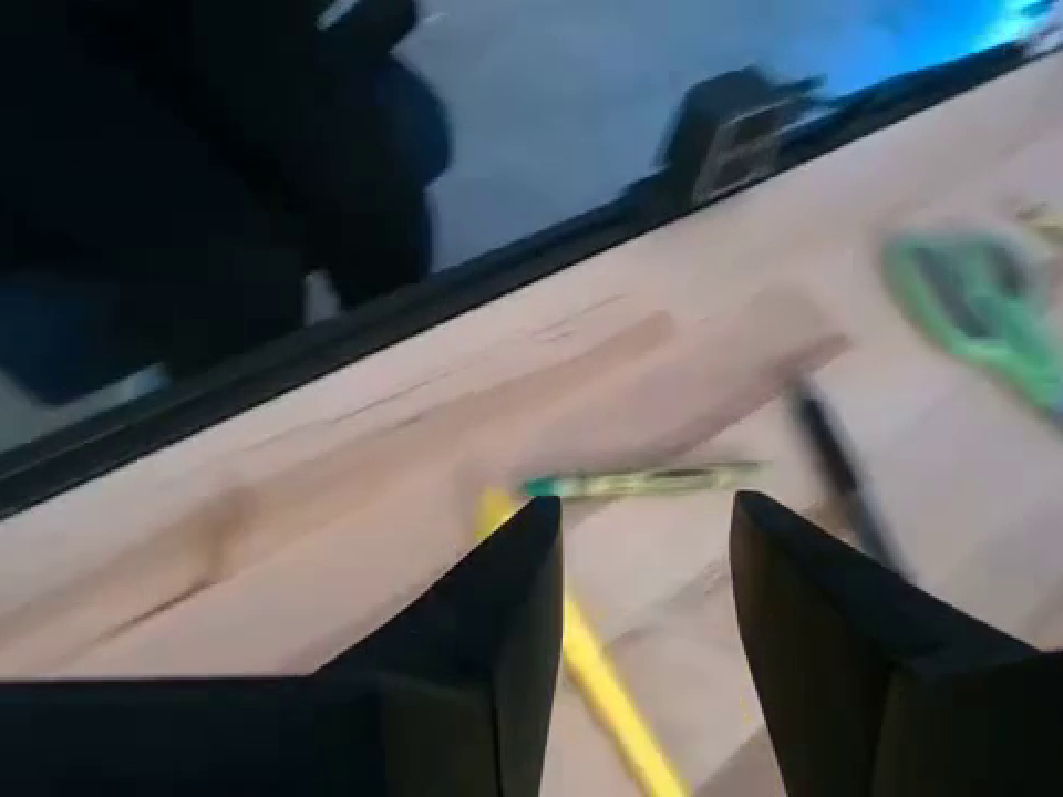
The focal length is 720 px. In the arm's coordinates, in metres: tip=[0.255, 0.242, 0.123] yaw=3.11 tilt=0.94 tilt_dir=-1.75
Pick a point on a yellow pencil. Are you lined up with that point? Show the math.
Yellow pencil: at (596, 663)
Spot straight below the gripper: (528, 686)
Gap right in the picture ≈ 0.020 m
Gap up in the picture ≈ 0.007 m
Picture right, in the arm's axes = (cos(yaw), sin(yaw)) = (cos(3.11), sin(3.11)) = (-1.000, 0.032)
Picture up, in the arm's axes = (-sin(yaw), cos(yaw)) = (-0.032, -1.000)
Move = gap right × picture right + gap up × picture up = 0.020 × (-1.000, 0.032) + 0.007 × (-0.032, -1.000) = (-0.020, -0.006) m
New position = tip + move = (0.255, 0.242) + (-0.020, -0.006) = (0.235, 0.236) m
Distance to move = √((-0.020)² + (-0.006)²) = 0.021 m
Lined up (within 0.02 m)? 0.021 ≥ 0.02, so no
